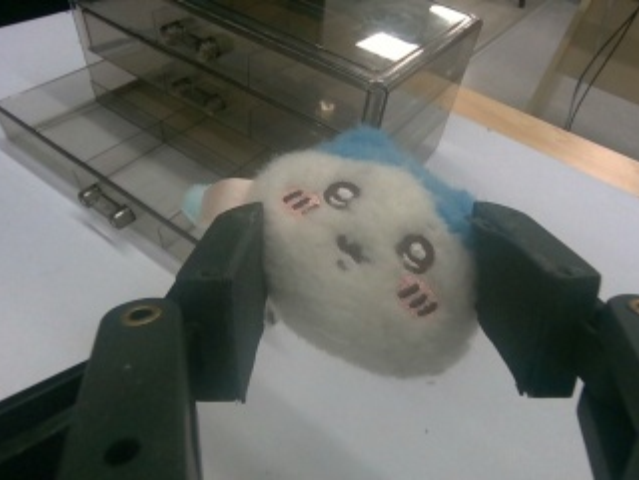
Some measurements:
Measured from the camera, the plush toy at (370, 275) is 89 millimeters away.
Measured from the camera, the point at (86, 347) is 205 millimeters away.
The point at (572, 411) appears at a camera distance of 208 millimeters.
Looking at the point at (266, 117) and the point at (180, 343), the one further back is the point at (266, 117).
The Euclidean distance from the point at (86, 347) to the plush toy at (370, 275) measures 171 millimeters.
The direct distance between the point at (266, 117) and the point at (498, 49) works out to 2429 millimeters.
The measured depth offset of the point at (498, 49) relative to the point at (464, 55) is 1981 millimeters.
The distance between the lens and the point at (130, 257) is 243 millimeters.
